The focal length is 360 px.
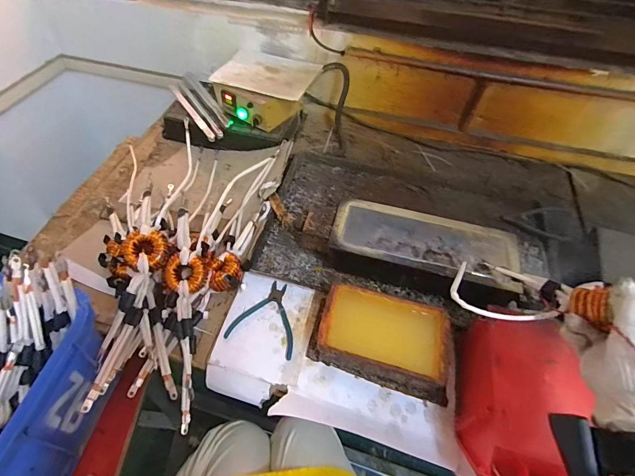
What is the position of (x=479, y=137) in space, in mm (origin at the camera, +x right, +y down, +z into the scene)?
(470, -294, 1109)

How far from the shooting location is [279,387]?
1.948ft

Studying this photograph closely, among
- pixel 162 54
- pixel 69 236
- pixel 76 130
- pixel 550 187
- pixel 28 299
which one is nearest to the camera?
pixel 28 299

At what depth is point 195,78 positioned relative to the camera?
1.122 metres

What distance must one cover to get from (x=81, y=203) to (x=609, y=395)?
3.251 ft

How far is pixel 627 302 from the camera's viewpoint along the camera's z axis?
0.414 meters

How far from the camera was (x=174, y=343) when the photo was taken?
0.640 m

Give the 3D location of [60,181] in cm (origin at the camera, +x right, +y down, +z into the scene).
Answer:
(-106.0, -23.2, 140.4)

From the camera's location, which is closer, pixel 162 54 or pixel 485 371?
pixel 485 371

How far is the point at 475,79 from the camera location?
39.19 inches

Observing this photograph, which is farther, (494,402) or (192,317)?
(192,317)

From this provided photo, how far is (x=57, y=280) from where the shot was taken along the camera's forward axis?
498 mm

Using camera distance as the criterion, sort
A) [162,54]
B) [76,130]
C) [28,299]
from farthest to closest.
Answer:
[76,130], [162,54], [28,299]

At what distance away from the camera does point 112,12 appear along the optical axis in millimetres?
1092

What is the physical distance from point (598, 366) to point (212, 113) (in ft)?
3.169

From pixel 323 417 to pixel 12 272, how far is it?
50.9 centimetres

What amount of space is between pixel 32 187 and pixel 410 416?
156.4 cm

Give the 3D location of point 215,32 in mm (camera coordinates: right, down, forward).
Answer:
(-307, -611, 1054)

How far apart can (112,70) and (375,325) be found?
1303 millimetres

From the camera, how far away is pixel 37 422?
46.5 cm

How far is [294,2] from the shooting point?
101.9 centimetres

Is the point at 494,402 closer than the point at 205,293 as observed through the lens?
Yes

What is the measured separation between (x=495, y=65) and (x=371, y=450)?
49.55 inches
